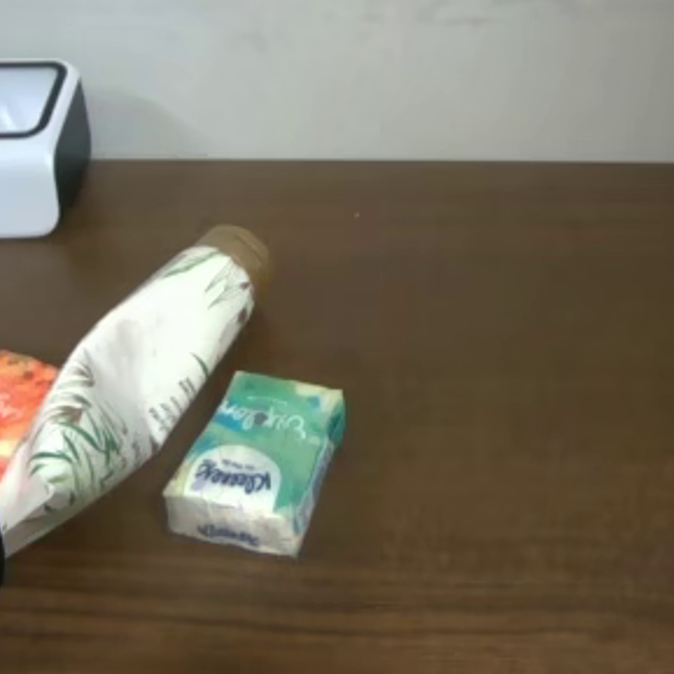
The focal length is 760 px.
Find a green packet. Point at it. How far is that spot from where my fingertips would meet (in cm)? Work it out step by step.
Where the fingertips would meet: pixel (371, 529), depth ≈ 9.5 cm
Green packet: pixel (248, 479), depth ≈ 28.7 cm
Ahead = object depth - fingertip depth = 28.7 - 9.5 = 19.2 cm
Right of the fingertips ≈ -4.7 cm
Down from the fingertips ≈ 5.2 cm
Distance = sqrt(ahead^2 + right^2 + down^2) = sqrt(19.2^2 + (-4.7)^2 + 5.2^2) = 20.4 cm
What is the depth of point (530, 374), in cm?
38.9
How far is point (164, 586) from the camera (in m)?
0.280
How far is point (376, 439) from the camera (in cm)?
34.8
